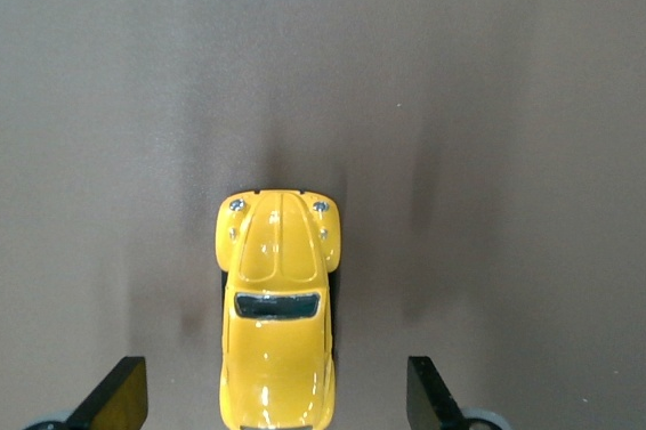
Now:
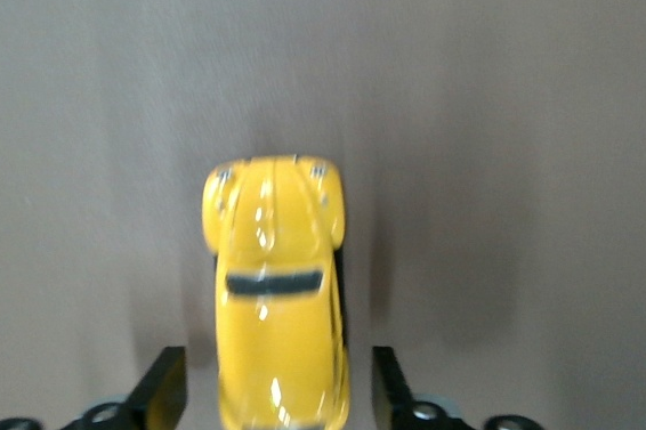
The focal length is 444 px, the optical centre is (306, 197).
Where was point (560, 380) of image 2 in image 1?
out of view
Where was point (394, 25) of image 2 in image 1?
[372, 411]
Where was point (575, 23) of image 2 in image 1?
[517, 421]
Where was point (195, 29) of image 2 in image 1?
[211, 399]
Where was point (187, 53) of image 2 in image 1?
[202, 416]
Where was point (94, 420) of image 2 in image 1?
on the gripper
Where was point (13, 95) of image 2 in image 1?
out of view
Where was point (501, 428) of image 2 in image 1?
on the gripper
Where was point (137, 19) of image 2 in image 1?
[163, 387]
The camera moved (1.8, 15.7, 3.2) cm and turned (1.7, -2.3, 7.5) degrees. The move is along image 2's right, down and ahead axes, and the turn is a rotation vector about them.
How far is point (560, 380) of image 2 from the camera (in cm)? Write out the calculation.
In image 1: out of view, so can't triangulate
Estimated depth ≈ 17.2 cm
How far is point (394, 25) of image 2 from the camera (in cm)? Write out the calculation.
In image 1: (372, 411)
Lens distortion: small
Corrected for the turn = (372, 411) rotated by (-1.7, 2.3, -7.5) degrees = (420, 417)
Disparity in y = 417 − 25 = 392 px
Pixels from centre = 417 − 197 = 220 px
Depth = (focal length × move down − pixels from centre × move ahead) ÷ disparity = (444 × 15.7 − 220 × 3.2) ÷ 392 = (6970.8 − 704) ÷ 392 = 6266.8 ÷ 392 = 16.0 cm
